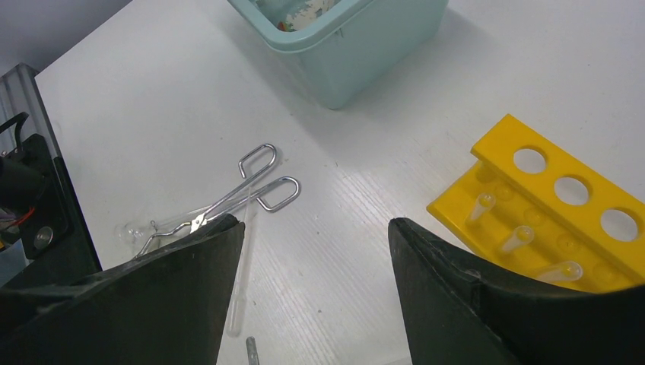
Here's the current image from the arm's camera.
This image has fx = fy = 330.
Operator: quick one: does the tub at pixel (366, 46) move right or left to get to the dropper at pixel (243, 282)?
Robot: left
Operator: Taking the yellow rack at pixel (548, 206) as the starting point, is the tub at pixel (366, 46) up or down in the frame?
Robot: up
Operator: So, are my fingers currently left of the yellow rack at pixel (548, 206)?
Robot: yes
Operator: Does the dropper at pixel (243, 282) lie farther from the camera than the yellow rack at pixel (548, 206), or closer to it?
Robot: farther
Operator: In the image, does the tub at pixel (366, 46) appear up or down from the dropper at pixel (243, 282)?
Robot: up
